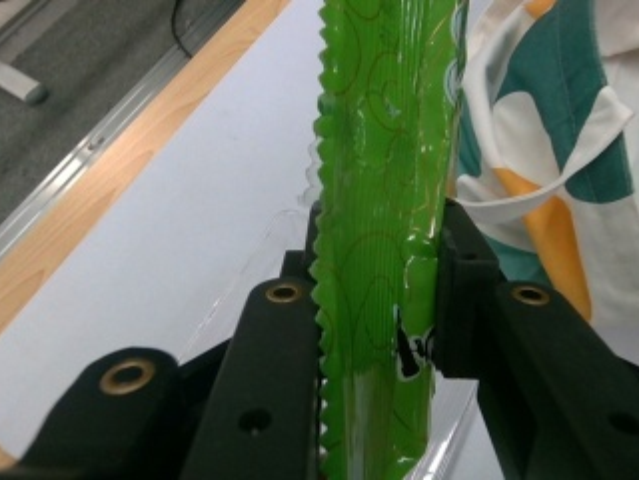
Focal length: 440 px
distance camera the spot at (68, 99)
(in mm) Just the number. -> 1311
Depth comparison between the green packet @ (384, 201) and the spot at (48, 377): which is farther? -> spot at (48, 377)
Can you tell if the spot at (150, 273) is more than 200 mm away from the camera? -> yes
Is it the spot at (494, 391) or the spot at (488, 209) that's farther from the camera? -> spot at (488, 209)
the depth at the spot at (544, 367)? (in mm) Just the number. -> 59
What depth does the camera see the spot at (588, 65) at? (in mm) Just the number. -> 240
